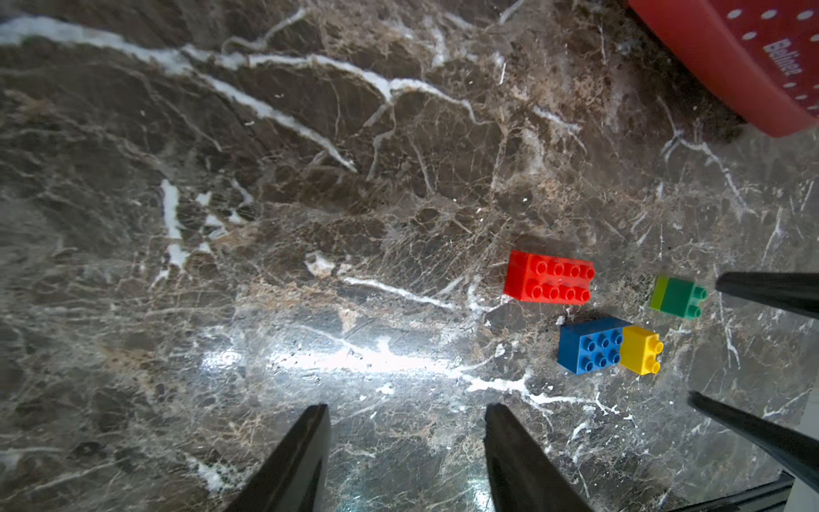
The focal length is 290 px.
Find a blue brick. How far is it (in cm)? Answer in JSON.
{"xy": [581, 354], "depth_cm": 23.1}
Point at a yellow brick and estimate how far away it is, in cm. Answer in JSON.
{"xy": [641, 347], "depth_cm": 22.9}
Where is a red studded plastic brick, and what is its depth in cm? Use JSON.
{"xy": [547, 280], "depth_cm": 20.5}
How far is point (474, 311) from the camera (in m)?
0.210
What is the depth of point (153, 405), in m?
0.148
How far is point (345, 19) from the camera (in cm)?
15.1
